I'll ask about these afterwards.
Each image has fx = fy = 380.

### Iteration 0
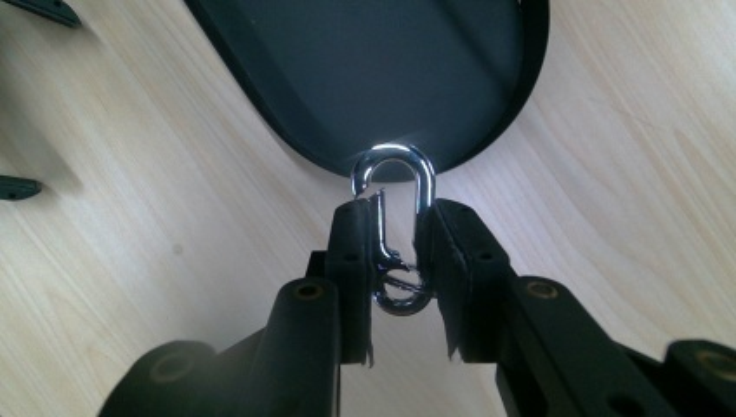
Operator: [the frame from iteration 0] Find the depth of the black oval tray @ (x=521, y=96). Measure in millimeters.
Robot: 193 millimetres.

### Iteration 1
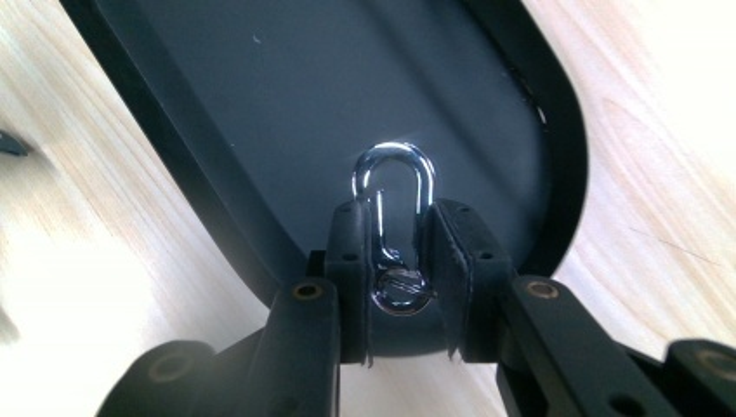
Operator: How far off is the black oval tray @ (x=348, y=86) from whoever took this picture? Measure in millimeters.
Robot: 179 millimetres.
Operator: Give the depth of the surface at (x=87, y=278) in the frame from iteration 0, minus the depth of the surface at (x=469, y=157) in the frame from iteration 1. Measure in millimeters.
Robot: 46 millimetres.
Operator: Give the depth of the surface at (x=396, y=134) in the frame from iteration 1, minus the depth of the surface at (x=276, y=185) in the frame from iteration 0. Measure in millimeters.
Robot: -39 millimetres.
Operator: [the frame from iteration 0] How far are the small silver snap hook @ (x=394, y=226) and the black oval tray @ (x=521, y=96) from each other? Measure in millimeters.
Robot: 96 millimetres.
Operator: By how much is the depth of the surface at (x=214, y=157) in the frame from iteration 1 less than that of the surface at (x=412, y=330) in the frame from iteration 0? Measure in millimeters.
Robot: 43 millimetres.
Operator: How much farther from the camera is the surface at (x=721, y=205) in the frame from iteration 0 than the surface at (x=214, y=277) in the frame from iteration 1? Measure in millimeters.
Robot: 37 millimetres.
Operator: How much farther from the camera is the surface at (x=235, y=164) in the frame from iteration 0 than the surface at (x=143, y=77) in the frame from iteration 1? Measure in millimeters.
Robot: 35 millimetres.
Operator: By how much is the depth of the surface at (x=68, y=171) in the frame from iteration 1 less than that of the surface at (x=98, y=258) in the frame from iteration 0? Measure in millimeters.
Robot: 41 millimetres.
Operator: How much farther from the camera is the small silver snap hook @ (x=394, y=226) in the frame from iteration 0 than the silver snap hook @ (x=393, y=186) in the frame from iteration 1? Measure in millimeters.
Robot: 40 millimetres.
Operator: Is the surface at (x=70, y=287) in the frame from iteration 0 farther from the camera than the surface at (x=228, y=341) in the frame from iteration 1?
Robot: Yes.
